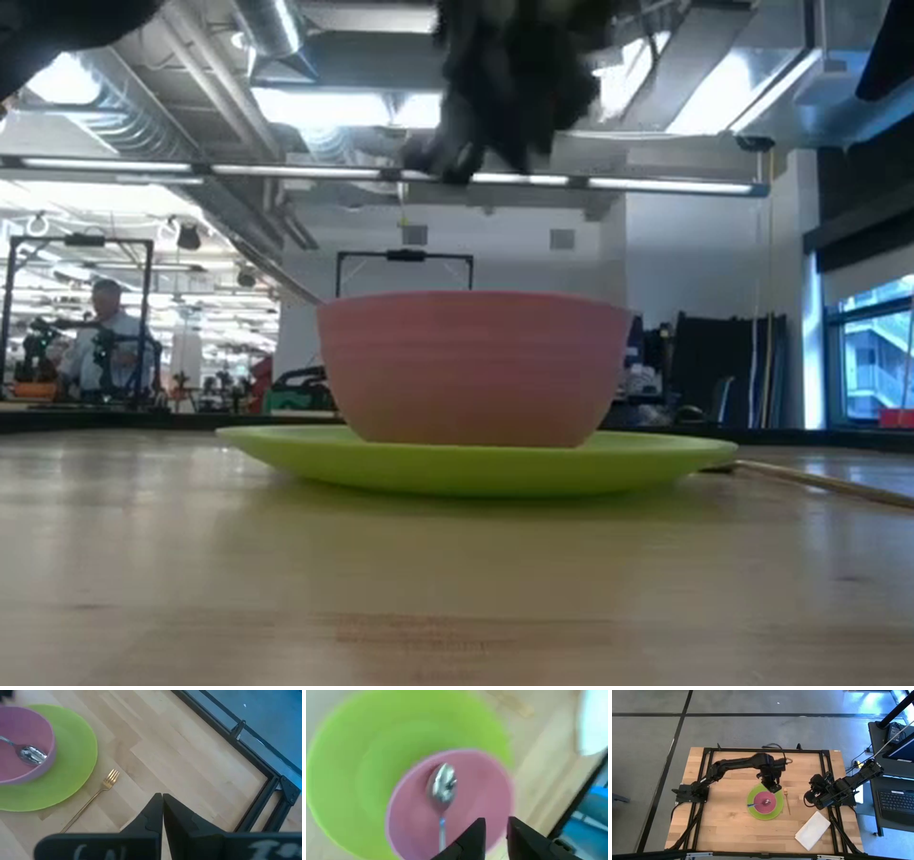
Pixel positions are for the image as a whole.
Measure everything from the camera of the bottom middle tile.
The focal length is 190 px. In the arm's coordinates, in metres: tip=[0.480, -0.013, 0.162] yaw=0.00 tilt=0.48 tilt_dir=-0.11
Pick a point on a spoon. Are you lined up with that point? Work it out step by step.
Spoon: at (443, 782)
Going straight down, the gripper lands at: (430, 766)
Error right in the image ≈ 0.014 m
Error up in the image ≈ -0.024 m
Image right, in the arm's axes = (cos(yaw), sin(yaw)) = (cos(0.00), sin(0.00)) = (1.000, 0.000)
Image up, in the arm's axes = (-sin(yaw), cos(yaw)) = (0.000, 1.000)
Move = error right × image right + error up × image up = 0.014 × (1.000, 0.000) + (-0.024) × (0.000, 1.000) = (0.014, -0.024) m
Target = tip + move = (0.480, -0.013) + (0.014, -0.024) = (0.494, -0.037) m
Distance to move = √(0.014² + (-0.024)²) = 0.028 m
Lined up (within 0.02 m)? 0.028 ≥ 0.02, so no
